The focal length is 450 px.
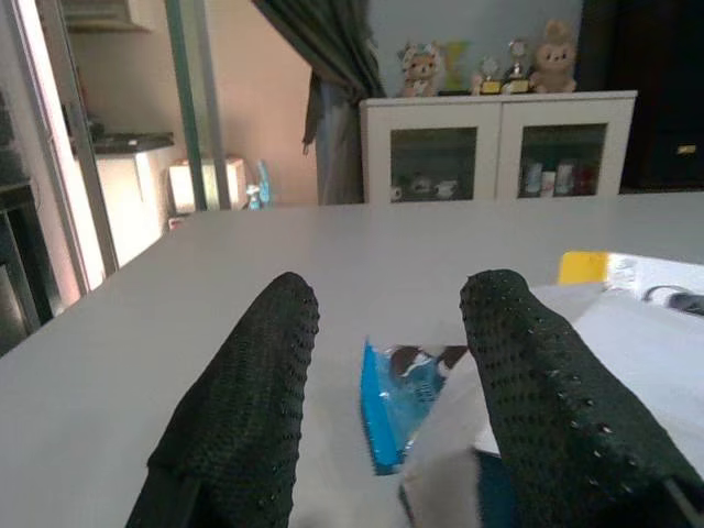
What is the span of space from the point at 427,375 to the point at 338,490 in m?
0.075

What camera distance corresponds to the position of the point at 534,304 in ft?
0.268

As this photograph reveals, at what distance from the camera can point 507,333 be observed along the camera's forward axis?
0.079 metres

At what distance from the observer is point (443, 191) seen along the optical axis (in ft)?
3.888

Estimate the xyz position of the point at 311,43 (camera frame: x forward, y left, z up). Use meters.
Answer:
(1.290, 0.128, 0.638)

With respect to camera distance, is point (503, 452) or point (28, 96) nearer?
point (503, 452)

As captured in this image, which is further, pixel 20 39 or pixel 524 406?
pixel 20 39

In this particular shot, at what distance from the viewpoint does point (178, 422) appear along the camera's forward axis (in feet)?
0.202

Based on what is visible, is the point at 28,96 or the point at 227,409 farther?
the point at 28,96

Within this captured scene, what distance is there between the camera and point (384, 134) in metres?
1.107

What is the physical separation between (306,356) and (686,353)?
0.198 m

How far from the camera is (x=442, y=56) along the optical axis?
1314 mm

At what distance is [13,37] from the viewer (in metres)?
1.263

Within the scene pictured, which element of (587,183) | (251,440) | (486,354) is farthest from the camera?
(587,183)

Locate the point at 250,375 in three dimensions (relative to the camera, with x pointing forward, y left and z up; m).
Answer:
(0.066, 0.016, -0.017)

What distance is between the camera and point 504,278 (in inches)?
3.59

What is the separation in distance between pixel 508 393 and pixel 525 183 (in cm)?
121.7

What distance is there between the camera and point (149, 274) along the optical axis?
466 mm

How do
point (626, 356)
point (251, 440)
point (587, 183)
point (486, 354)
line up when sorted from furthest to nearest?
point (587, 183) > point (626, 356) > point (486, 354) > point (251, 440)

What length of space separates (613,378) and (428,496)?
126mm

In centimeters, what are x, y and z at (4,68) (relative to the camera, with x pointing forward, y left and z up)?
(122.9, 97.5, 53.8)

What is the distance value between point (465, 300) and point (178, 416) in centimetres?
6.7

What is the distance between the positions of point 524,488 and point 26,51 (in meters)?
1.714
